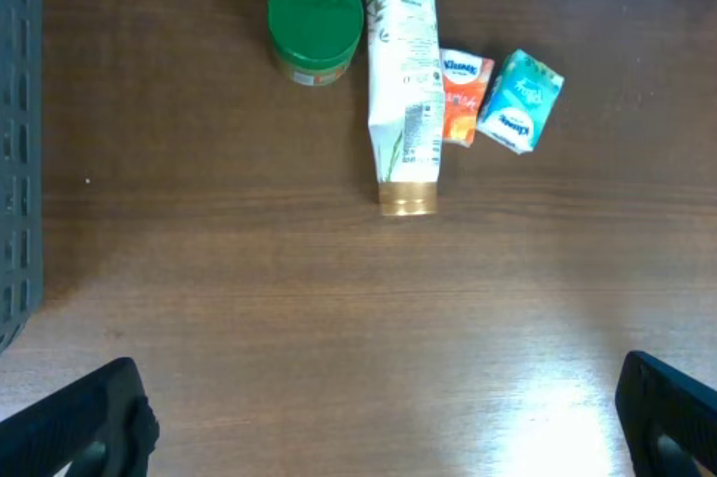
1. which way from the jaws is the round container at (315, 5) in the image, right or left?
left
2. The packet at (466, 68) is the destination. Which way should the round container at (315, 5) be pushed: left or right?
right
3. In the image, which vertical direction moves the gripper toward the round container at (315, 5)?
up
